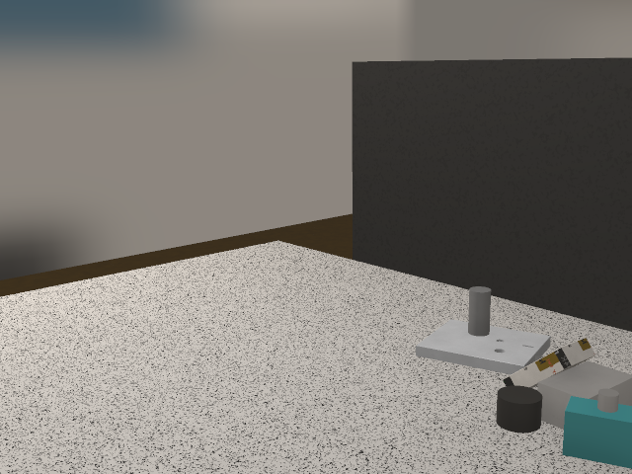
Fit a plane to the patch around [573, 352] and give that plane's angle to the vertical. 39 degrees
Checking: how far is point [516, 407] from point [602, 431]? 0.10 meters
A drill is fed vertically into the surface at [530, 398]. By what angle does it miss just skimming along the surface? 88 degrees
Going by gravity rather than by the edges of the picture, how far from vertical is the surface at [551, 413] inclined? 0 degrees
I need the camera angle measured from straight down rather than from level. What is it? 77 degrees
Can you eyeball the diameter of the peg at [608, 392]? 0.02 meters
